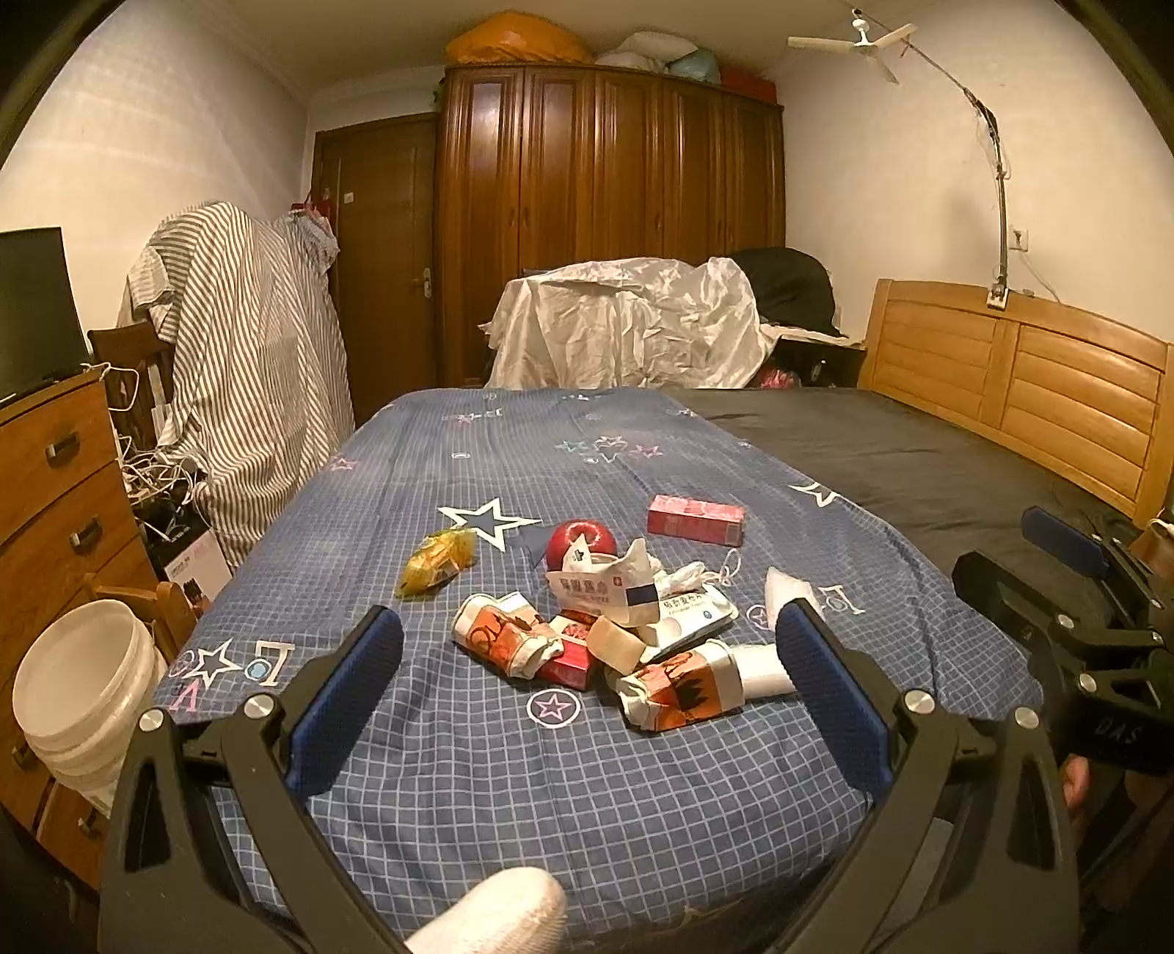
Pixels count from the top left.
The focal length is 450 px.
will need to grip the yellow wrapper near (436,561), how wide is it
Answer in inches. 2.0 inches
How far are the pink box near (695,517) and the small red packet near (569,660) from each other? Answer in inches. 12.1 inches
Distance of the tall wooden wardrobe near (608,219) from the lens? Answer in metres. 1.959 metres
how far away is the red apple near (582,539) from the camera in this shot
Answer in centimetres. 43.6 centimetres
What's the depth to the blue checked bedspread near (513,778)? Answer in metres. 0.246 metres
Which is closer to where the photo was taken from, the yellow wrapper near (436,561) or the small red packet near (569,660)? the small red packet
